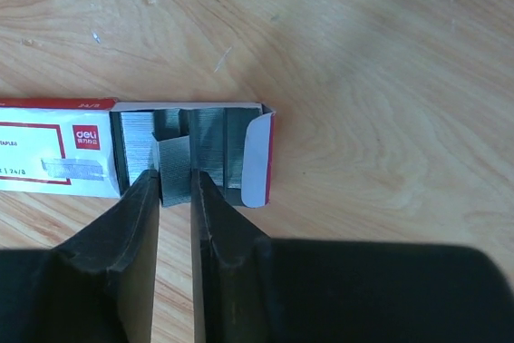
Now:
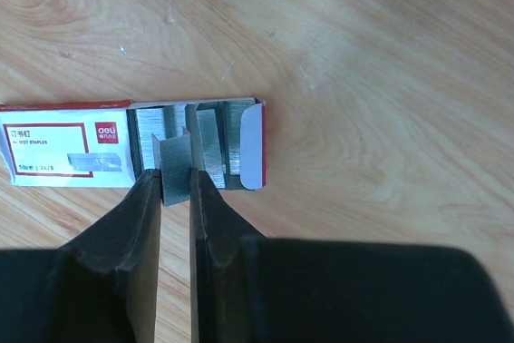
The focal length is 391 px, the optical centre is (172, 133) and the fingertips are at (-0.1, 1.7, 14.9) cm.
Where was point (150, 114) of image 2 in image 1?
[138, 119]
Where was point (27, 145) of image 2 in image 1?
out of view
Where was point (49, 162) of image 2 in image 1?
[20, 166]
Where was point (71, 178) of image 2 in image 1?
[46, 184]
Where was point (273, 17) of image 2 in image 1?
out of view
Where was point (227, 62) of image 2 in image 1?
[222, 51]
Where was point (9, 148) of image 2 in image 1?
out of view
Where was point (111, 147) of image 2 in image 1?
[91, 153]
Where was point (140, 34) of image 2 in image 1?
[116, 18]
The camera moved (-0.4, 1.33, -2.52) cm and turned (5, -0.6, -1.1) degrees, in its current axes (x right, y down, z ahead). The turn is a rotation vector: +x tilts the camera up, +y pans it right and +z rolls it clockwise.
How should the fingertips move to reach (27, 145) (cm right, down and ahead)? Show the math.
Match in image 1: out of view, so can't triangulate
Estimated depth ≈ 18.2 cm
Right of the camera = (x - centre x) · depth / focal length = (27 - 172) · 18.2 / 391 = -6.7 cm
Down from the camera = (y - centre y) · depth / focal length = (145 - 133) · 18.2 / 391 = 0.6 cm
From the fingertips = (right, down, depth) - fingertips = (-6.7, 0.6, 18.2) - (-0.1, 1.7, 14.9) = (-6.6, -1.1, 3.3) cm
Between the fingers? no
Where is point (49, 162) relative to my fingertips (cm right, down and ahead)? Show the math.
Match in image 1: (20, 166)
Lens distortion: small
With the camera's turn undone = (20, 166) rotated by (-5, 0.6, 1.1) degrees = (22, 198)
Disparity in y = 198 - 162 = 36 px
Pixels from centre = 198 - 133 = 65 px
Depth = (focal length · move down - pixels from centre · move ahead) / disparity = (391 · 1.33 - 65 · (-2.52)) / 36 = (520.03 - (-163.8)) / 36 = 683.83 / 36 = 19.0 cm
Right of the camera = (x - centre x) · depth / focal length = (49 - 172) · 19.0 / 391 = -6.0 cm
Down from the camera = (y - centre y) · depth / focal length = (162 - 133) · 19.0 / 391 = 1.4 cm
From the fingertips = (right, down, depth) - fingertips = (-6.0, 1.4, 19.0) - (-0.1, 1.7, 14.9) = (-5.9, -0.3, 4.1) cm
Between the fingers? no
